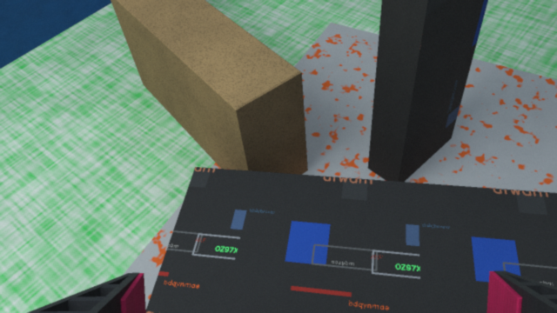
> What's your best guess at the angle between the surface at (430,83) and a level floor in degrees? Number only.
90
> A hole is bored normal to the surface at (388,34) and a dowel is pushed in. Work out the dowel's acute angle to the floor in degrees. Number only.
0
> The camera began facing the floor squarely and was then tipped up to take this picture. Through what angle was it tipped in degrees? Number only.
41
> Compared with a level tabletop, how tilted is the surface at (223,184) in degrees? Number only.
0
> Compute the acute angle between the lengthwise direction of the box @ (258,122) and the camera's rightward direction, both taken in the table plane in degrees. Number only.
52
